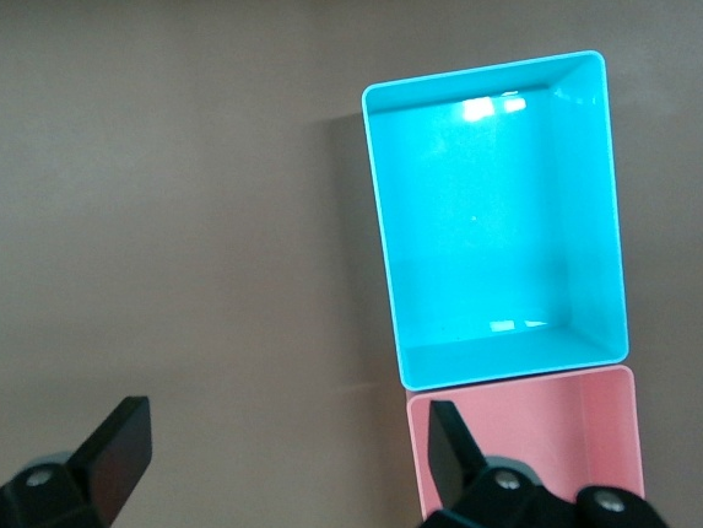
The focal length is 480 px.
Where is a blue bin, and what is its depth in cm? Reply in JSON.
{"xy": [492, 168], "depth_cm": 57.1}
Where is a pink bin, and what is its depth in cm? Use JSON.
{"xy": [569, 425], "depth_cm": 59.8}
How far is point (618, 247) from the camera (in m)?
0.477
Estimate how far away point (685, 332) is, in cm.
58.4
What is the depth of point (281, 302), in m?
0.595
